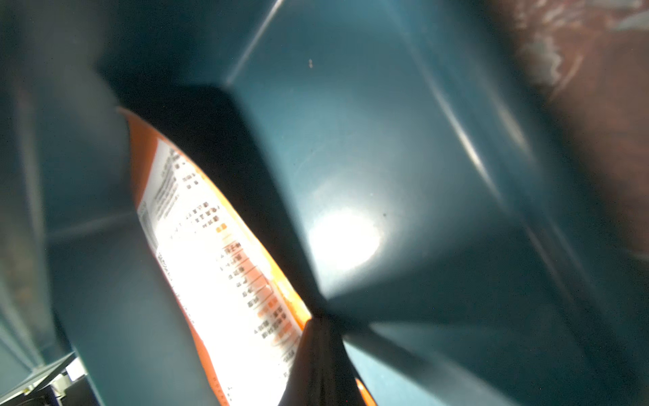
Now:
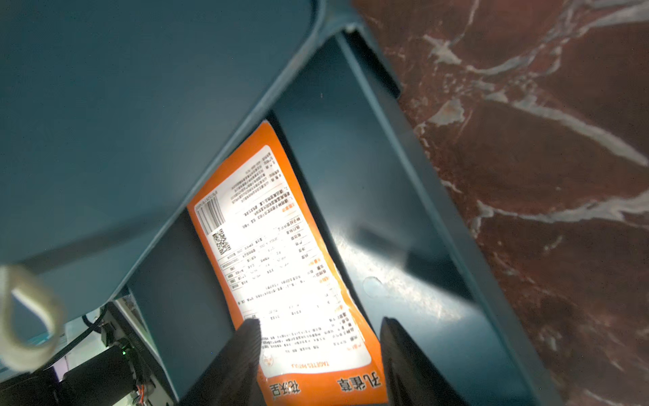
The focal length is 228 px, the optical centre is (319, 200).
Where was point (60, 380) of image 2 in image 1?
[59, 398]
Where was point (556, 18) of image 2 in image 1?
out of view
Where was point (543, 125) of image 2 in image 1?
out of view
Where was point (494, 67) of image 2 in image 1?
out of view
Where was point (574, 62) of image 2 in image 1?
out of view
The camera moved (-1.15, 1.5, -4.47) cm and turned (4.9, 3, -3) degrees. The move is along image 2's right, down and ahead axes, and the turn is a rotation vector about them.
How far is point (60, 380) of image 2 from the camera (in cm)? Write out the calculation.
Match in image 1: (59, 398)
Lens distortion: small, but non-square pixels can throw off triangulation
Estimated depth ≈ 26.4 cm
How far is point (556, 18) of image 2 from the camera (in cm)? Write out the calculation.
Match in image 1: out of view, so can't triangulate
Estimated depth ≈ 8.2 cm
